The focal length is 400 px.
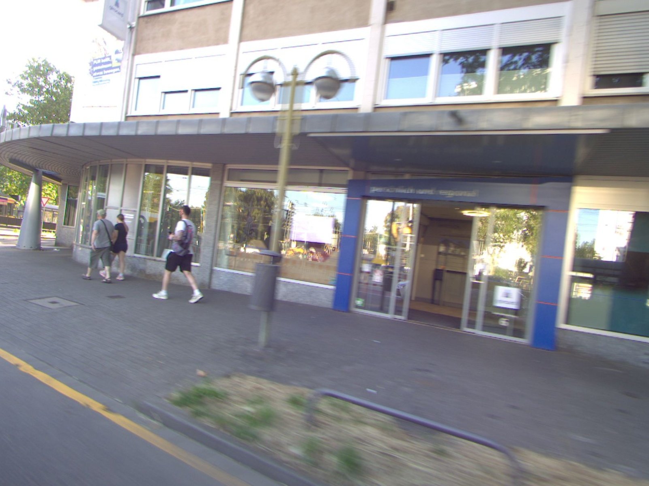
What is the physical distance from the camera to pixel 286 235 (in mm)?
10020

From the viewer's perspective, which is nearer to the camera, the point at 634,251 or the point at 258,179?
the point at 634,251

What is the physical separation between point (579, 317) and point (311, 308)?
196 inches

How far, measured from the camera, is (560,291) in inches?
273

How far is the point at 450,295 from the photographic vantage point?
12951 millimetres

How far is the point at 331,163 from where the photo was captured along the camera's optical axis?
27.6 feet

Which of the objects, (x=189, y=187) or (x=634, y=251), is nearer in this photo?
(x=634, y=251)

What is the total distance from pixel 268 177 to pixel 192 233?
2.89 metres

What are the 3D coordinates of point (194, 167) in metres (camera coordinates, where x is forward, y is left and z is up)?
(10.06, 3.31, 1.84)

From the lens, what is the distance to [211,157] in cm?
924

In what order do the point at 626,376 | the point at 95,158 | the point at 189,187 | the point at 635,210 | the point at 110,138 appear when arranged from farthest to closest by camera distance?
the point at 95,158
the point at 189,187
the point at 110,138
the point at 635,210
the point at 626,376

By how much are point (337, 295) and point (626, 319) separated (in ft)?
16.6

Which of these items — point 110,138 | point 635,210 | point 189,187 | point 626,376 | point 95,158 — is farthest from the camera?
point 95,158

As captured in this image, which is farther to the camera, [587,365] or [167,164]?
[167,164]

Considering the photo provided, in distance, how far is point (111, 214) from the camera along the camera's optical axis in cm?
1104

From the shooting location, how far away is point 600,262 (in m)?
7.03

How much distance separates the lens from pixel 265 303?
16.8ft

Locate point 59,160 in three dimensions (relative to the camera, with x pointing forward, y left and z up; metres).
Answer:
(12.24, 8.30, 2.49)

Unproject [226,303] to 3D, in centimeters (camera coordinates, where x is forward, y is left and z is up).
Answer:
(819, 204, -122)

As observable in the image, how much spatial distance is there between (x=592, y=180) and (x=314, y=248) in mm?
5645

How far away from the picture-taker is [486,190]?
7.48 metres

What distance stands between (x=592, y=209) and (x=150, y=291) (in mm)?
8752

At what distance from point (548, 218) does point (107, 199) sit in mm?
10795
